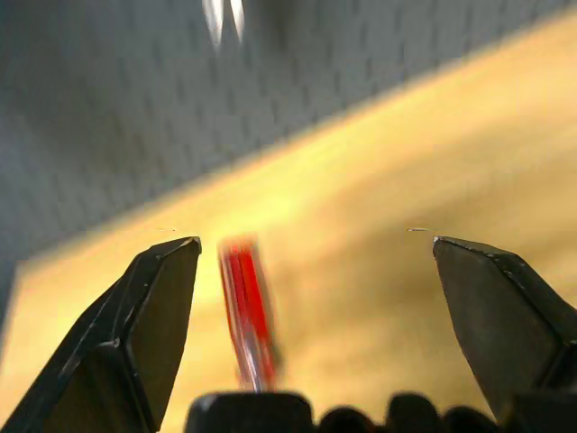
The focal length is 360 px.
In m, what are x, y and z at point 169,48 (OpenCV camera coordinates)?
(-0.070, -0.102, 0.208)

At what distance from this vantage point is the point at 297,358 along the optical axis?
0.20m

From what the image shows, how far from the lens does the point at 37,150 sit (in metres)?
0.24

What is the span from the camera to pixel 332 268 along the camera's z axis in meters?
0.21

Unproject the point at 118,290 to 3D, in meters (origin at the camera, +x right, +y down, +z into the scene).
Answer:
(-0.034, 0.014, 0.071)

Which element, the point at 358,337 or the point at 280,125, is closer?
the point at 358,337

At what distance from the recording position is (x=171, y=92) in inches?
9.13

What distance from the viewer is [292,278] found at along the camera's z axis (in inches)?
8.74

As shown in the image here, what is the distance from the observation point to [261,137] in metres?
0.28

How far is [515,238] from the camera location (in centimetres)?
18.3

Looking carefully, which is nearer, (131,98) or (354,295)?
(354,295)

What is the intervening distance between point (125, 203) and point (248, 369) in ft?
0.62

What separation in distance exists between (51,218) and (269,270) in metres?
0.20

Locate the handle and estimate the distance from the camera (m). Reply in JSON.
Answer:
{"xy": [248, 312], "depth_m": 0.203}

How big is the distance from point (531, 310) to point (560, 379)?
0.040 feet

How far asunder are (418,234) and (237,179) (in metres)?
0.15

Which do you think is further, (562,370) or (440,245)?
(440,245)

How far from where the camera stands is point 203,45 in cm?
21.2
